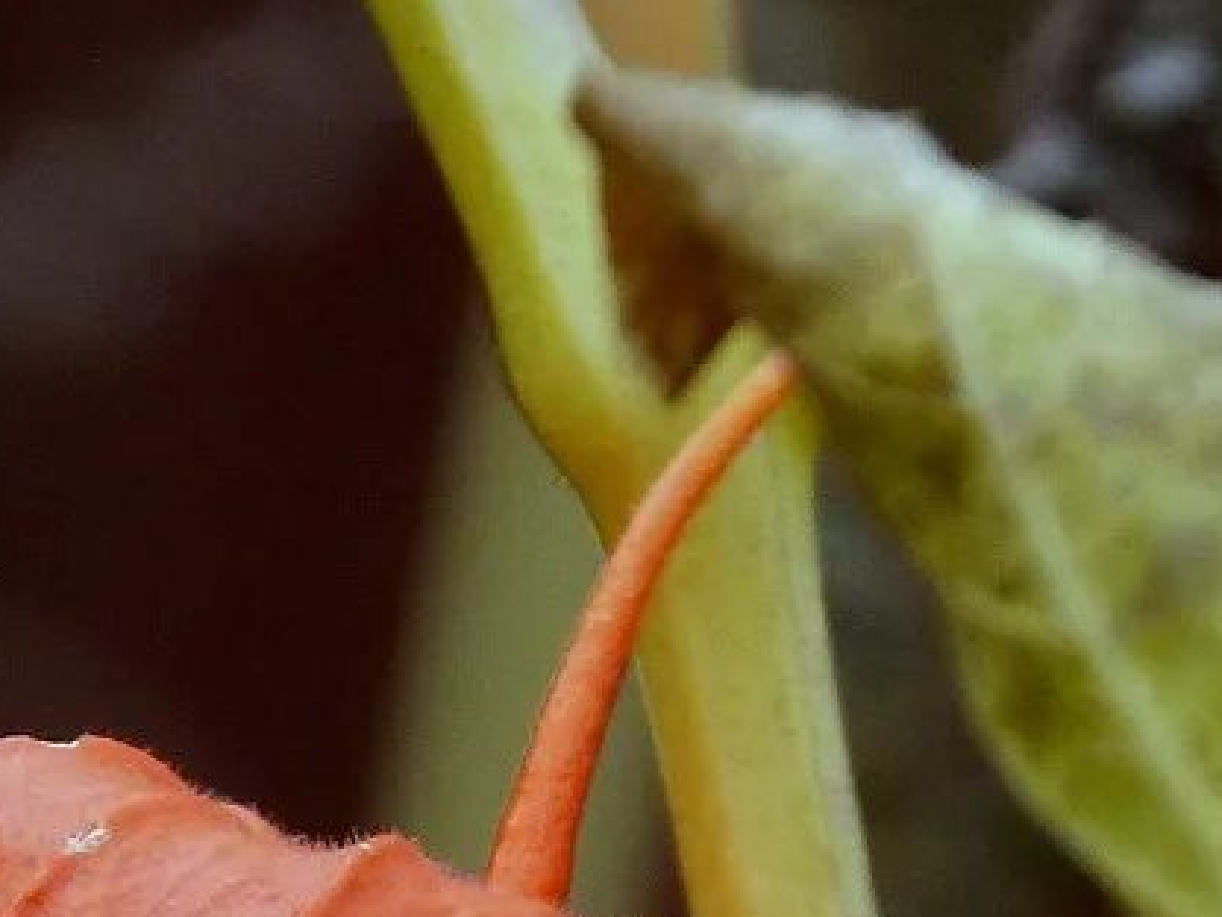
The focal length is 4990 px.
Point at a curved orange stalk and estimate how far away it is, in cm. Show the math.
Pixel: (612, 645)
Endpoints: (500, 886), (765, 357)
Size in the image = sqrt((765 - 500)^2 + (886 - 357)^2) = 592 px
Real size ≈ 2.1 cm
Distance from the camera = focal length * real size / size in the image = 4990 * 2.1 / 592 = 17.7 cm
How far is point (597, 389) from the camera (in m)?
0.189
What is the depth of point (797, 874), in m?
0.188
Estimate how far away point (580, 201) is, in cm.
19.0
